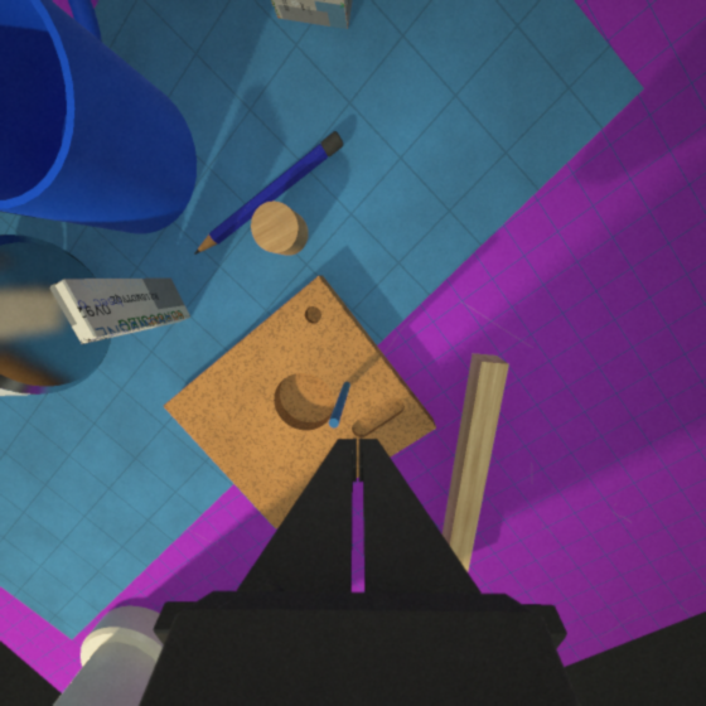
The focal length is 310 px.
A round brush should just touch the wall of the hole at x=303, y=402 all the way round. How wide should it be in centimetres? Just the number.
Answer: 3.9
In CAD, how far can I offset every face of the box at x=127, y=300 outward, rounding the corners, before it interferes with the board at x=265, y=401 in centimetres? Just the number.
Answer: 3.4
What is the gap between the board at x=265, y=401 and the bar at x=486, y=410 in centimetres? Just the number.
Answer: 1.8
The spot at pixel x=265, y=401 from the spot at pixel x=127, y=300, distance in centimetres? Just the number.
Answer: 9.3
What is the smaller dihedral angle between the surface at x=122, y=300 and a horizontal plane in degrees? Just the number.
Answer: 90
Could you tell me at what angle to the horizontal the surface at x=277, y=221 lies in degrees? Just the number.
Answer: 0
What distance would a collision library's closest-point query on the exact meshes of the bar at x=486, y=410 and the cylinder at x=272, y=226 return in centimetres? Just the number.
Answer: 12.4
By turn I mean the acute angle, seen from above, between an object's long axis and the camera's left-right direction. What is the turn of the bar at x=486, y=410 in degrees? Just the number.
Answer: 86
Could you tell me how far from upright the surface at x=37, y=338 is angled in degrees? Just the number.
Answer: 0
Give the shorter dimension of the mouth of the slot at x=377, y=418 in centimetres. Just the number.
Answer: 1.2
